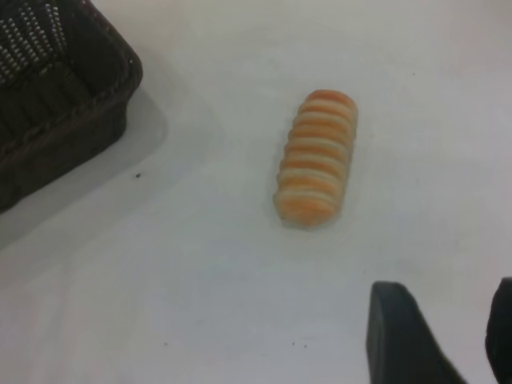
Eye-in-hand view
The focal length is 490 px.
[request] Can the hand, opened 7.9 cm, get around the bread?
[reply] yes
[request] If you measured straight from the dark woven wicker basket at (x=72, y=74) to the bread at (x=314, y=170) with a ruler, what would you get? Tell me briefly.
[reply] About 30.4 cm apart.
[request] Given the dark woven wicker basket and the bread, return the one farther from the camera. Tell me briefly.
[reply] The dark woven wicker basket is further.
